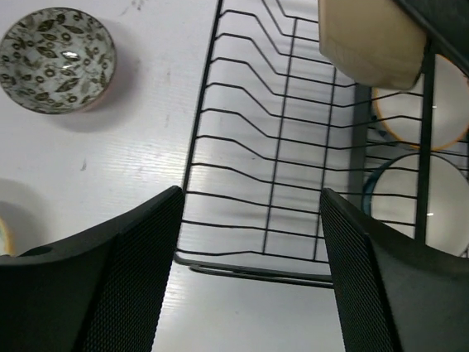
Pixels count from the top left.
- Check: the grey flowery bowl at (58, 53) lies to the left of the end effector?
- yes
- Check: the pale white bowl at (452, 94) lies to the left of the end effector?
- no
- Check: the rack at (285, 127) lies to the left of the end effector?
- no
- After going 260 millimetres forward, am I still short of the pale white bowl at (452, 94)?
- no
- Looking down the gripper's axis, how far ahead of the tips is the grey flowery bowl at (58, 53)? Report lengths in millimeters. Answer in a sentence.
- Only counting the approach direction, the grey flowery bowl at (58, 53) is forward of the fingertip plane by 244 millimetres.
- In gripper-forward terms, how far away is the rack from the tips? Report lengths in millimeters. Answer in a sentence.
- Along where the gripper points, the separation between its tips and the rack is 203 millimetres.
